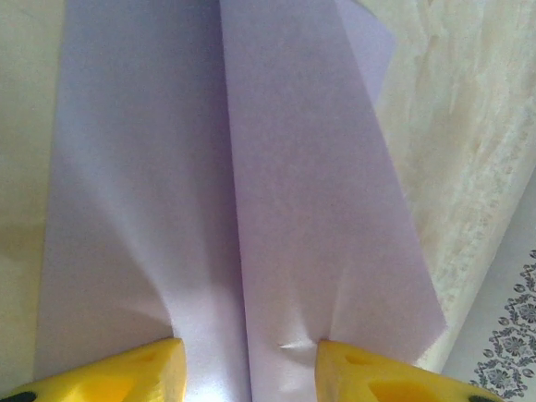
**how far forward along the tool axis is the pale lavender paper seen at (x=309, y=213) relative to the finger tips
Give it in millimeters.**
13 mm in the pointing direction.

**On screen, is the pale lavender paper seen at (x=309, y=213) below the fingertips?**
No.

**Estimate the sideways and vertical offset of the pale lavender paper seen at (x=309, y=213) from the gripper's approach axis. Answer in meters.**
The alignment correction needed for the pale lavender paper seen at (x=309, y=213) in the gripper frame is 0.014 m to the right and 0.035 m up.

